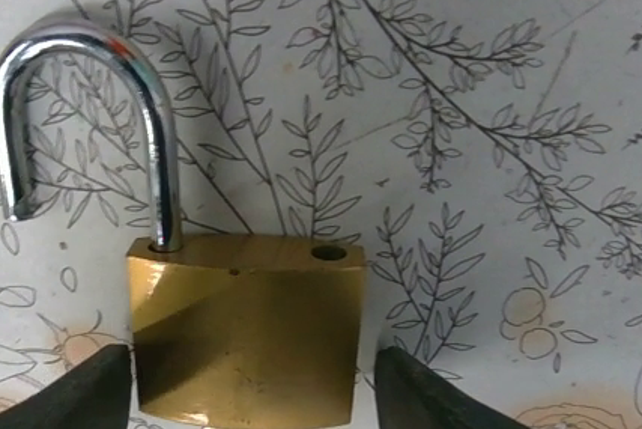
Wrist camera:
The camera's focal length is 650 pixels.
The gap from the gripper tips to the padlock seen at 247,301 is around 26 millimetres.
